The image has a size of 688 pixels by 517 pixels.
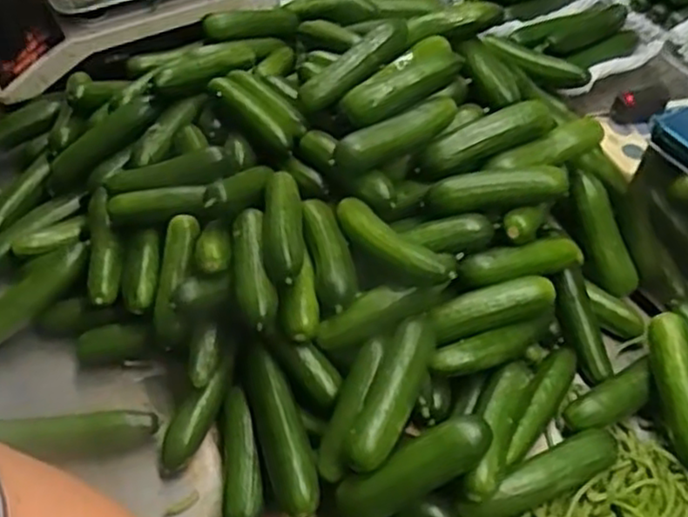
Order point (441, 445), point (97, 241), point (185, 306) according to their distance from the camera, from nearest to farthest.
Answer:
point (441, 445) → point (185, 306) → point (97, 241)

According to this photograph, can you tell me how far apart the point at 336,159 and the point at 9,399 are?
0.337 metres

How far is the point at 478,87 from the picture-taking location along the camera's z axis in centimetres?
61.5

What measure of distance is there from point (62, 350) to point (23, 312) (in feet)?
0.150

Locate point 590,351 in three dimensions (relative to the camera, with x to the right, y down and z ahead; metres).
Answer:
(0.196, 0.073, 0.574)

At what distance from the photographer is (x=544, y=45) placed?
31.52 inches

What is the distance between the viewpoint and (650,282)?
0.621m

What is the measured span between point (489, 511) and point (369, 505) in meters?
0.085

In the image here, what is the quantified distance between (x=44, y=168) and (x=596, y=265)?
52.5 cm

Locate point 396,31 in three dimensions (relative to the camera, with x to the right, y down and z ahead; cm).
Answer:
(4.7, -20.1, 61.1)

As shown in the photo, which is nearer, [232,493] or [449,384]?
[232,493]

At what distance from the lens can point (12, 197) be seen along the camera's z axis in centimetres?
66.4

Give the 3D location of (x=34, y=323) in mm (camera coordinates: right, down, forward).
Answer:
(-264, 55, 588)

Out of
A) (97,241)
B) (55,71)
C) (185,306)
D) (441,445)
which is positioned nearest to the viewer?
(441,445)

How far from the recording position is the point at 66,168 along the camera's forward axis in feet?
2.192

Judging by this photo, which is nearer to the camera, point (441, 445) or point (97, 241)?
point (441, 445)

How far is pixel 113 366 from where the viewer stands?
58.0 centimetres

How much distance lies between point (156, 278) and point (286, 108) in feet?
0.632

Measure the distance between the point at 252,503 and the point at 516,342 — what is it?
22.7 cm

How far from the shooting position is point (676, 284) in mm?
614

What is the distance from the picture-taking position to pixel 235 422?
20.83 inches

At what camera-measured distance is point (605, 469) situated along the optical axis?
51.7 centimetres

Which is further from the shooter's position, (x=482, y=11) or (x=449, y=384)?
(x=482, y=11)
